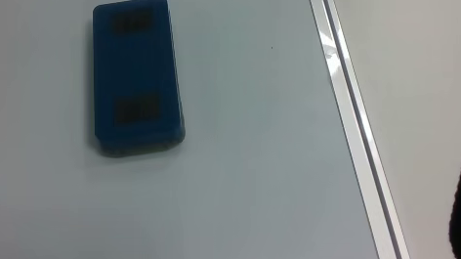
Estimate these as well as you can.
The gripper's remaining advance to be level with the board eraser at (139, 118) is 9in.
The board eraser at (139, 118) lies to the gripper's left.
